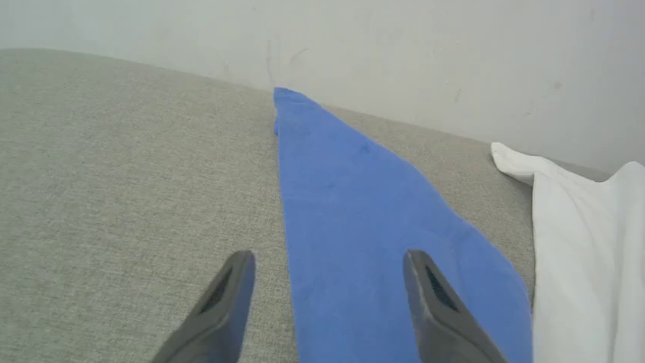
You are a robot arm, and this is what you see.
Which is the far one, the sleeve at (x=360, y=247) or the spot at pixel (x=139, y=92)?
the spot at pixel (x=139, y=92)

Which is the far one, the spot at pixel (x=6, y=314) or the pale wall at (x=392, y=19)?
the pale wall at (x=392, y=19)

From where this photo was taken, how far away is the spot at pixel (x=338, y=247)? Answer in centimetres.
approx. 20.1 cm

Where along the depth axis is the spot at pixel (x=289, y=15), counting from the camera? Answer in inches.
approx. 19.4 in

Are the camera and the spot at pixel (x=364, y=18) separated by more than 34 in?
no

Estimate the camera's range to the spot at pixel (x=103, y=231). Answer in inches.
approx. 7.6 in

